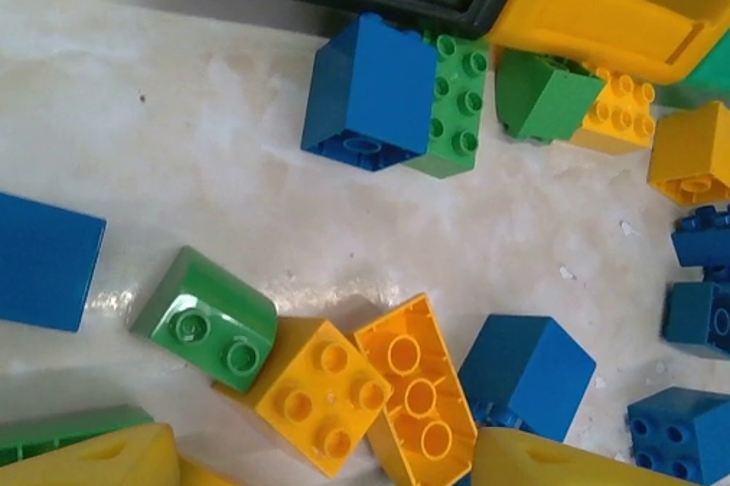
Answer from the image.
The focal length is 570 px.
If you subtract the horizontal image position of the blue brick @ (10, 257) from that of the small green four-stud plastic brick @ (212, 320), measured from the left edge, is the result positive? Answer: yes
A person faces the camera. To push the blue brick @ (10, 257) toward the small green four-stud plastic brick @ (212, 320), which way should they slide it, their right or left? Answer: left
